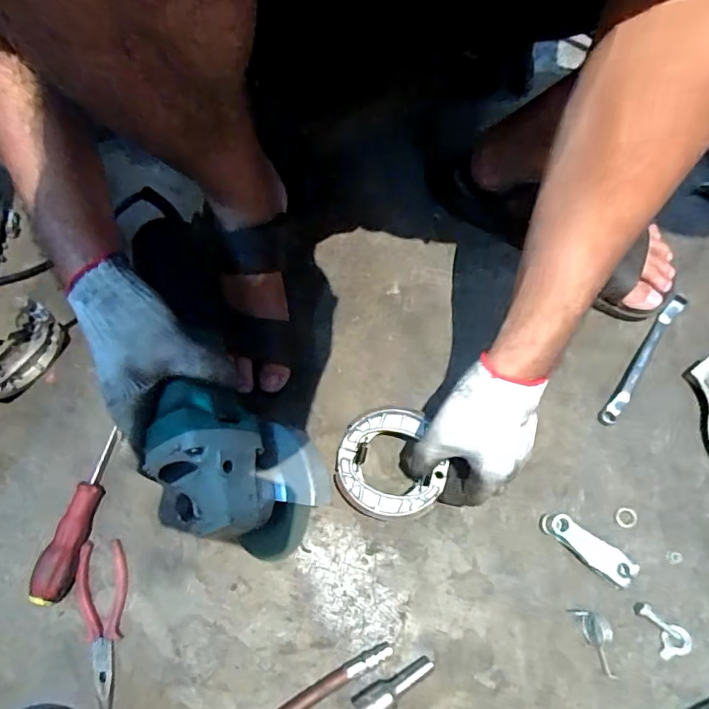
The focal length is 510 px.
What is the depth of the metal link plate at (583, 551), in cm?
45.6
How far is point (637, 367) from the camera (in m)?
0.498
